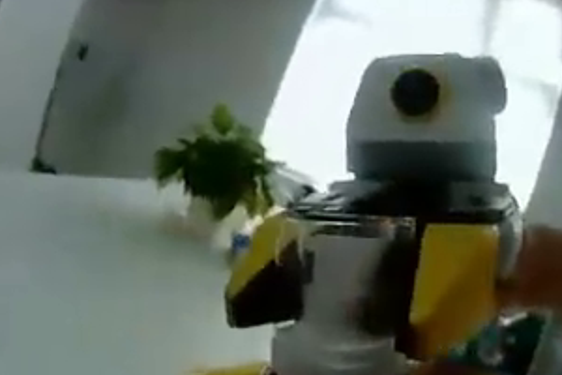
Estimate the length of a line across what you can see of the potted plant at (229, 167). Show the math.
Real span ≈ 25.4 cm
Opposite edges: (189, 198), (259, 145)
Span in the image = √((259 - 189)² + (198 - 145)²) = 88 px
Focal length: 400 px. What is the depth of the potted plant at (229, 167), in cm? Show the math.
Depth = focal length × real span / span in the image = 400 × 25.4 / 88 = 115.5 cm
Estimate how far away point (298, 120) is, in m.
2.495
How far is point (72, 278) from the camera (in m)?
0.586
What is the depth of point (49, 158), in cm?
283.5
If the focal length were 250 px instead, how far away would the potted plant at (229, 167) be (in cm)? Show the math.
Depth = focal length × real span / span in the image = 250 × 25.4 / 88 = 72.2 cm
